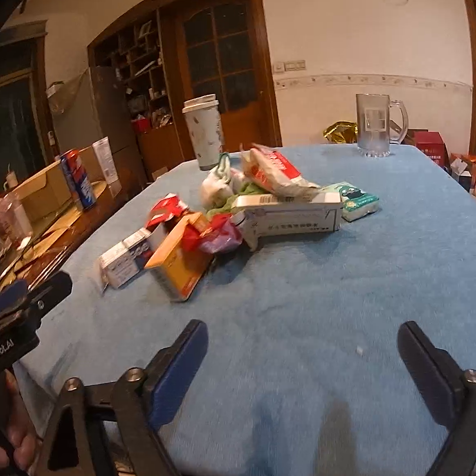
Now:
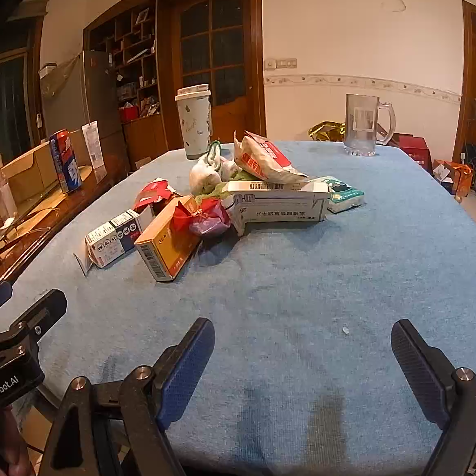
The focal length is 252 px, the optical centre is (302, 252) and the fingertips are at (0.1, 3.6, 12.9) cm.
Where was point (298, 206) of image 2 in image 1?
[310, 217]
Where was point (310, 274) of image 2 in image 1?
[324, 290]
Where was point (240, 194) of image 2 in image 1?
[250, 208]
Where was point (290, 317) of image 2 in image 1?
[303, 337]
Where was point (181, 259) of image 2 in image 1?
[194, 278]
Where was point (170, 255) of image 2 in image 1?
[182, 276]
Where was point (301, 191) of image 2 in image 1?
[312, 203]
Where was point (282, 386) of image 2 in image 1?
[294, 408]
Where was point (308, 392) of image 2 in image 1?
[319, 415]
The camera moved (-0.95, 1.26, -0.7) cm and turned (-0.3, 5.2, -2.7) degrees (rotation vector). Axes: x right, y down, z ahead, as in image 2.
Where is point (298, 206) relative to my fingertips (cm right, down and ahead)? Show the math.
Match in image 1: (310, 217)
Lens distortion: small
Without the rotation = (310, 217) rotated by (0.3, -5.2, 2.7) degrees = (289, 215)
Parallax in x = 289 - 298 = -9 px, too small to triangulate
Depth ≈ 28.7 cm
Right of the camera = (x - centre x) * depth / focal length = (298 - 302) * 28.7 / 252 = -0.5 cm
Down from the camera = (y - centre y) * depth / focal length = (206 - 252) * 28.7 / 252 = -5.2 cm
From the fingertips = (right, down, depth) - fingertips = (-0.5, -5.2, 28.7) - (0.1, 3.6, 12.9) = (-0.6, -8.8, 15.8) cm
If I closed now, would that point be between the fingertips? no
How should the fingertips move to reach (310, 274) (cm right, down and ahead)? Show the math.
Match in image 1: (324, 290)
Lens distortion: small
Without the rotation = (324, 290) rotated by (0.3, -5.2, 2.7) degrees = (299, 289)
Parallax in y = 289 - 274 = 15 px
Pixels from centre = 289 - 252 = 37 px
Depth = (focal length * move down - pixels from centre * move ahead) / parallax = (252 * 1.26 - 37 * (-0.7)) / 15 = (317.52 - (-25.9)) / 15 = 343.42 / 15 = 22.9 cm
Right of the camera = (x - centre x) * depth / focal length = (310 - 302) * 22.9 / 252 = 0.7 cm
Down from the camera = (y - centre y) * depth / focal length = (274 - 252) * 22.9 / 252 = 2.0 cm
From the fingertips = (right, down, depth) - fingertips = (0.7, 2.0, 22.9) - (0.1, 3.6, 12.9) = (0.6, -1.6, 10.0) cm
If I closed now, would that point be between the fingertips? no
